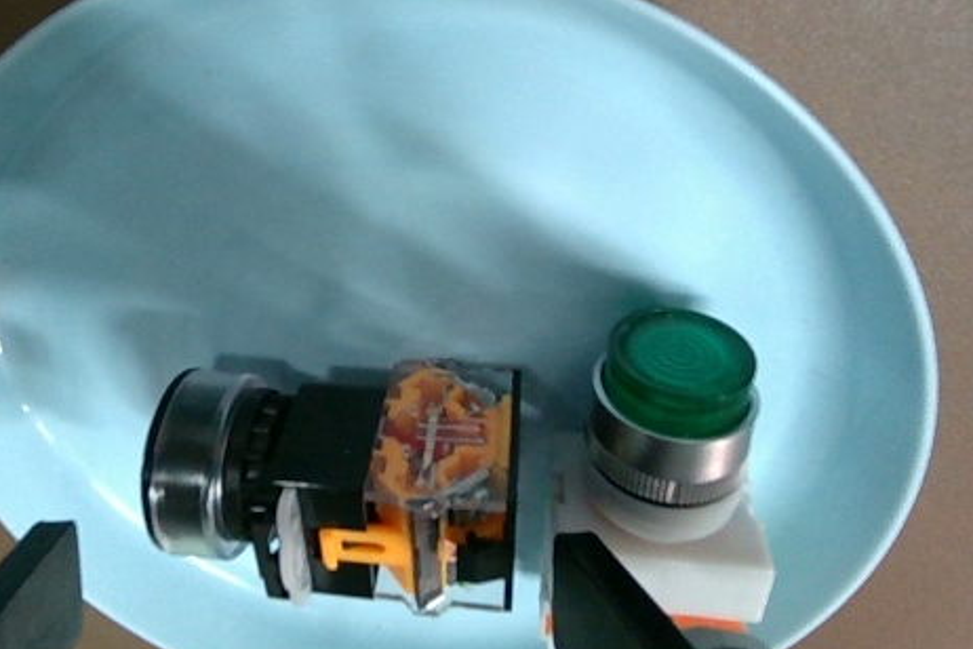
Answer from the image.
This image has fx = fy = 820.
Verify: width of the green button at (679,369) > 1 cm? Yes or no?
yes

What depth would a depth sensor at the camera report for the green button at (679,369)? Report lengths in cm. Digits only.
13.0

